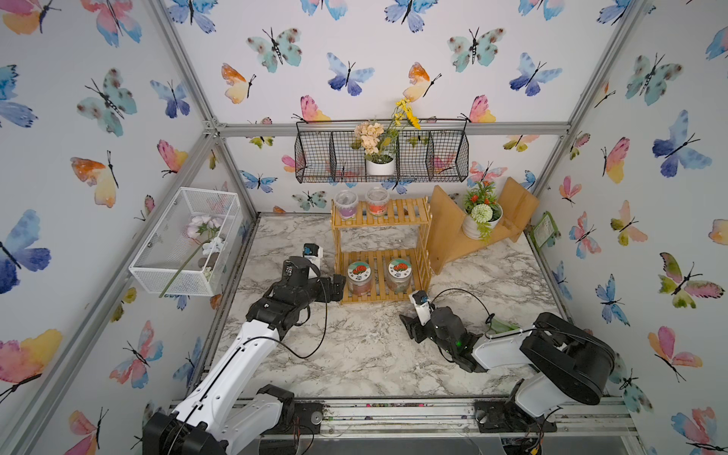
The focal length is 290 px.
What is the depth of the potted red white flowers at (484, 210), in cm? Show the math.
Real span ≈ 20.1 cm
Edges: (481, 239), (486, 180)
Span in pixels = √((486 - 481)² + (239 - 180)²) = 59 px
Distance = focal length × real span / span in pixels = 290 × 20.1 / 59 = 98.8 cm
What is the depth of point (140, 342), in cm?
68.9
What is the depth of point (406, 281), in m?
0.929
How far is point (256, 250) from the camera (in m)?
1.122
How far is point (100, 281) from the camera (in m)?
0.563
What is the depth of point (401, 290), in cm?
96.5
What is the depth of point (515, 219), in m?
1.083
